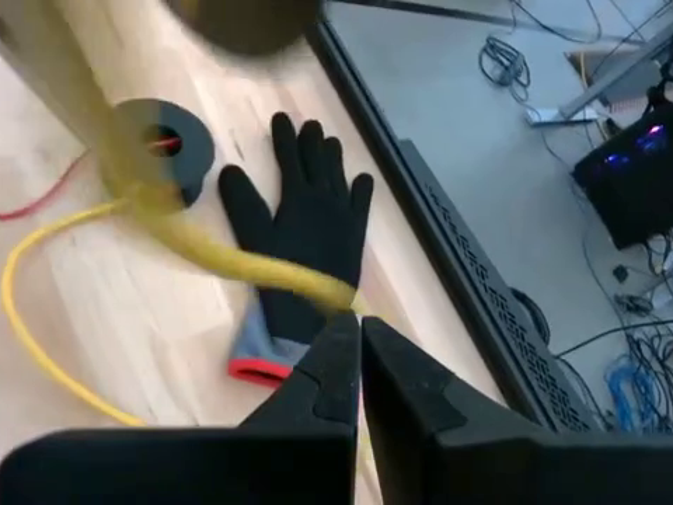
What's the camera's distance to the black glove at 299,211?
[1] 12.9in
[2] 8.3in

1

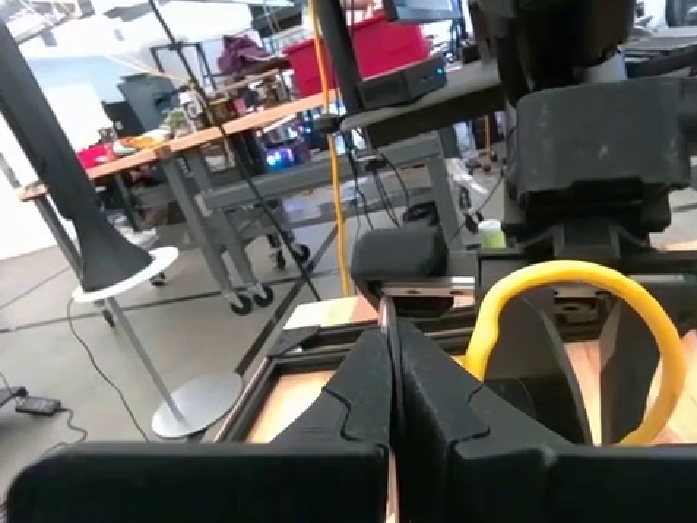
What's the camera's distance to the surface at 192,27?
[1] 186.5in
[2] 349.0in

1

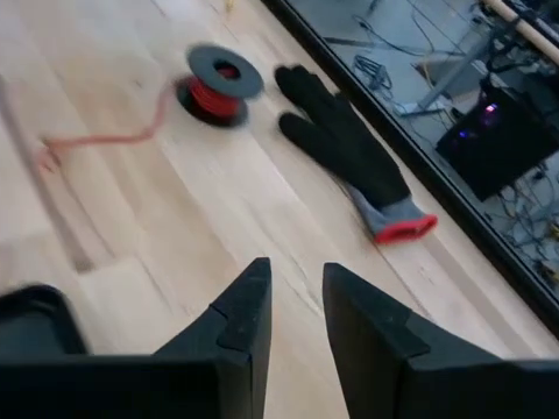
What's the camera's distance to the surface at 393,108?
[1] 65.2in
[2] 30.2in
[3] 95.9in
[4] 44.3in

3

